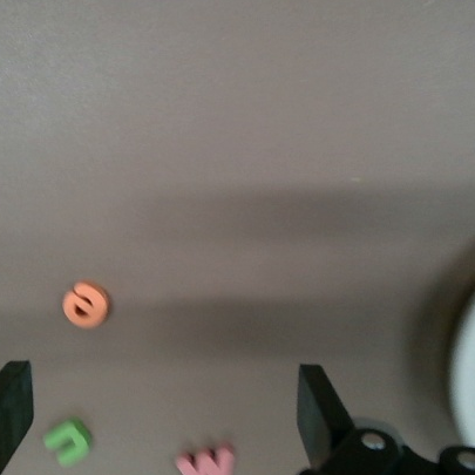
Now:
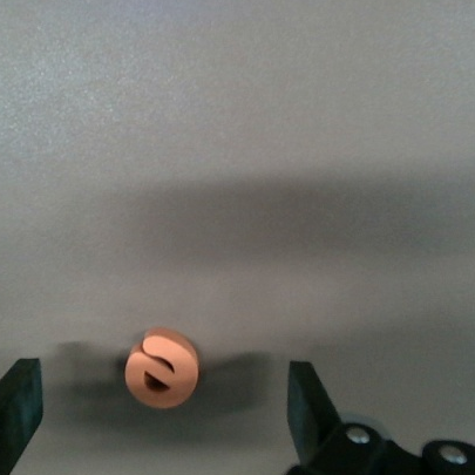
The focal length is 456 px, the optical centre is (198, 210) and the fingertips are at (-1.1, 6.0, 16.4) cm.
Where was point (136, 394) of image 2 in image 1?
[69, 316]
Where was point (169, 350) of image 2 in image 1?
[89, 293]
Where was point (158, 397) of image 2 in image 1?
[82, 319]
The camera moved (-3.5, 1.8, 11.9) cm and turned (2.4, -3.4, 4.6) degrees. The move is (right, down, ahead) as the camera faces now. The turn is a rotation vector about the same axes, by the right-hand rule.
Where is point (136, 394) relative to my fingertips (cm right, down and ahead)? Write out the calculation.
Match in image 1: (69, 316)
Lens distortion: small
With the camera's turn undone = (69, 316) rotated by (-2.4, 3.4, -4.6) degrees = (106, 344)
Parallax in y = 344 - 394 = -50 px
Pixels from centre = 344 - 210 = 134 px
Depth = (focal length · move down - pixels from centre · move ahead) / parallax = (456 · 1.8 - 134 · 11.9) / (-50) = (820.8 - 1594.6) / (-50) = -773.8 / (-50) = 15.5 cm
Right of the camera = (x - centre x) · depth / focal length = (136 - 198) · 15.5 / 456 = -2.1 cm
Down from the camera = (y - centre y) · depth / focal length = (394 - 210) · 15.5 / 456 = 6.3 cm
From the fingertips = (right, down, depth) - fingertips = (-2.1, 6.3, 15.5) - (-1.1, 6.0, 16.4) = (-1.0, 0.3, -0.9) cm
Would closing now pinch that exact spot? yes
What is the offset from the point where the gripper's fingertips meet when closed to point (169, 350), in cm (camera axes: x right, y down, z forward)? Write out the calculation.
Match in image 1: (89, 293)
Lens distortion: small
With the camera's turn undone = (89, 293) rotated by (-2.4, 3.4, -4.6) degrees = (124, 319)
Parallax in x = 124 - 169 = -45 px
Pixels from centre = 124 - 198 = -74 px
Depth = (focal length · move right - pixels from centre · move ahead) / parallax = (456 · (-3.5) - (-74) · 11.9) / (-45) = (-1596 - (-880.6)) / (-45) = -715.4 / (-45) = 15.9 cm
Right of the camera = (x - centre x) · depth / focal length = (169 - 198) · 15.9 / 456 = -1.0 cm
Down from the camera = (y - centre y) · depth / focal length = (350 - 210) · 15.9 / 456 = 4.9 cm
From the fingertips = (right, down, depth) - fingertips = (-1.0, 4.9, 15.9) - (-1.1, 6.0, 16.4) = (0.1, -1.1, -0.5) cm
Would closing now pinch that exact spot? maybe
